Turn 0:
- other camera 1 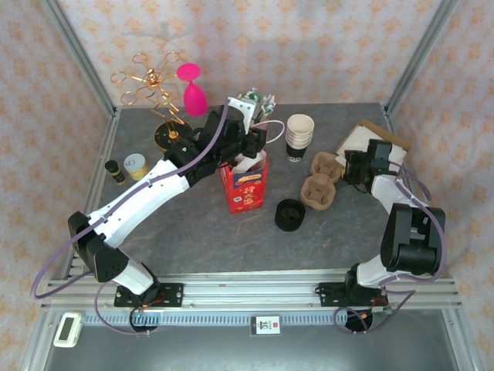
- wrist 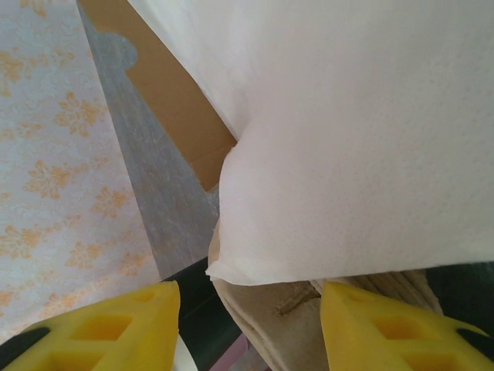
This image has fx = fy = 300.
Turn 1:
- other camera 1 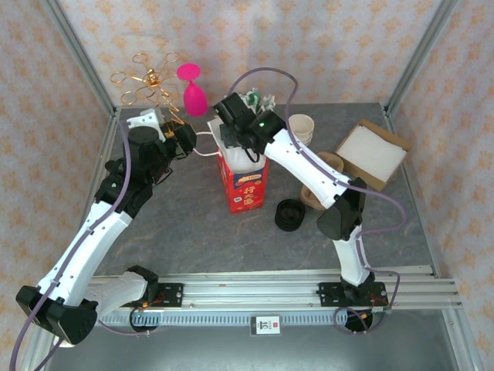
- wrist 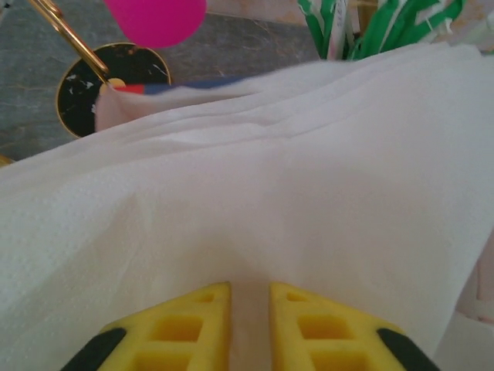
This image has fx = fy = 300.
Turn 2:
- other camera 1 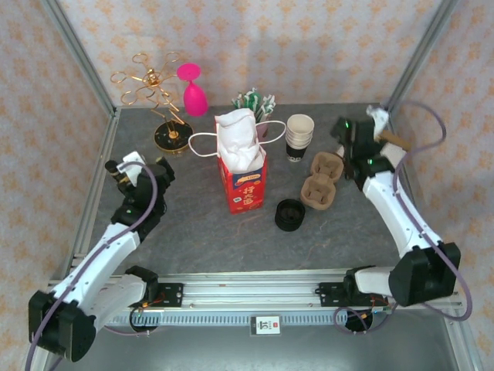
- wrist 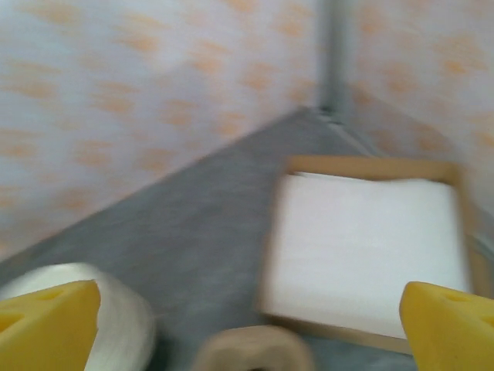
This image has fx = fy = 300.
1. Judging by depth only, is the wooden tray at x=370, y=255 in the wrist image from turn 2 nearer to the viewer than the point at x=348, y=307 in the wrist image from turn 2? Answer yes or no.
no
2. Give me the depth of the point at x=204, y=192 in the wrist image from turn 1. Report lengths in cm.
11.1 centimetres
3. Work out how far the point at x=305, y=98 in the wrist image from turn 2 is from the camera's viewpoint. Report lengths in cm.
57.0 centimetres
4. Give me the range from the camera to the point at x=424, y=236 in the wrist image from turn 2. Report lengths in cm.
34.3 centimetres
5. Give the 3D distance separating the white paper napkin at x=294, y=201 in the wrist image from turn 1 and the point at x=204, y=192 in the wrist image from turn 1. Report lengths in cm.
3.4 centimetres
